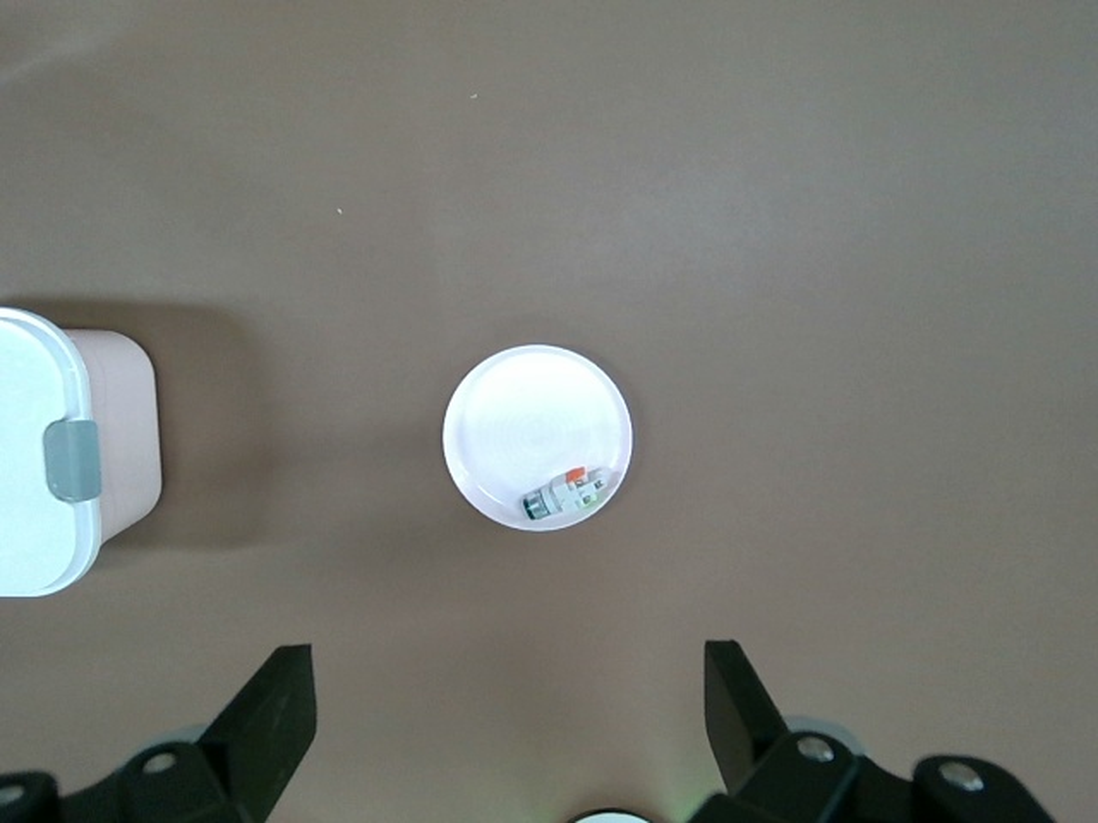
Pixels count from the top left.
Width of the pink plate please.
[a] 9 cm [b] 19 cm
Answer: b
